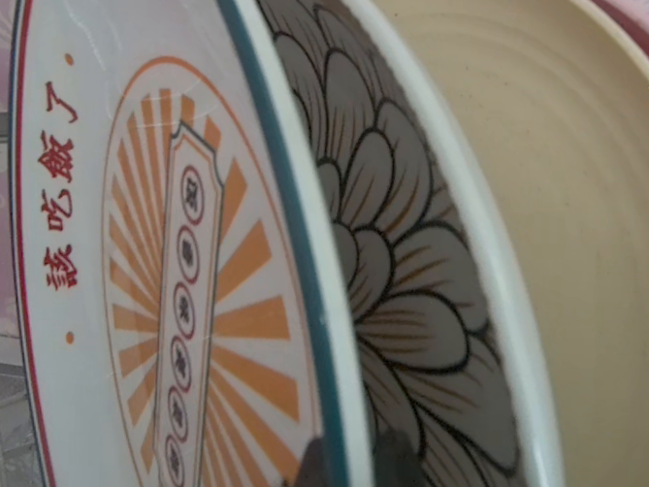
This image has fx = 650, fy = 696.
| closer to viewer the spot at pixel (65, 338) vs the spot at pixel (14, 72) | spot at pixel (14, 72) |
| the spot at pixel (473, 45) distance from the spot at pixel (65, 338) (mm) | 157 |
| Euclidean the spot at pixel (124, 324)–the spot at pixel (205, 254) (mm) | 57 |
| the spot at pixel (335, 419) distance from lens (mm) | 81 |
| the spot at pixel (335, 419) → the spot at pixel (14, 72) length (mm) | 163 |
